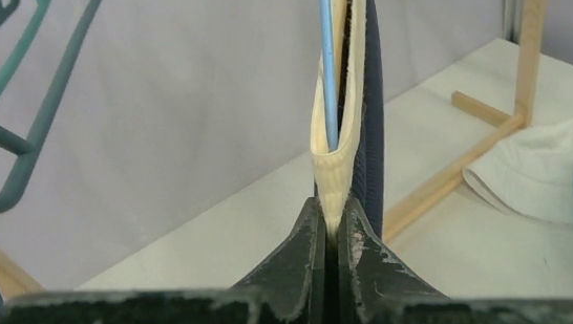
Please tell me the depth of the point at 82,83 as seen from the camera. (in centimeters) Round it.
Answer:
56 cm
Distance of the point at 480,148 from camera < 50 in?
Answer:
yes
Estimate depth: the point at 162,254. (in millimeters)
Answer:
685 mm
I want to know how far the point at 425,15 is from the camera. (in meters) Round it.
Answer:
0.75 m
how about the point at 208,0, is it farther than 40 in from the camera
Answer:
no
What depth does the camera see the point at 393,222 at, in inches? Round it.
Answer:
23 in
